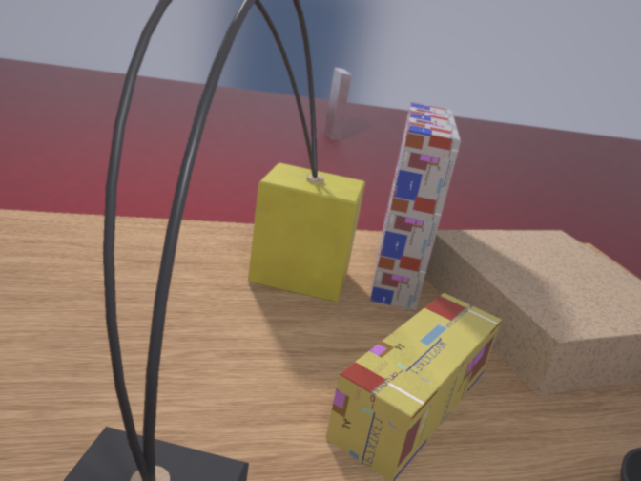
Input: How far is the box seen at <415, 204> from where the picture was taken? Use a full sentence.
Output: The camera depth at the box seen at <415, 204> is 60.5 cm.
Input: How far is point <396, 356> from where the picture was taken? Use a full sentence.
Output: The camera depth at point <396, 356> is 45.3 cm.
Input: How far is point <182, 176> from where the picture was taken? Use a full sentence.
Output: The camera depth at point <182, 176> is 27.0 cm.
Input: How far is point <630, 348> from where the picture was taken? Use a full sentence.
Output: The camera depth at point <630, 348> is 55.9 cm.
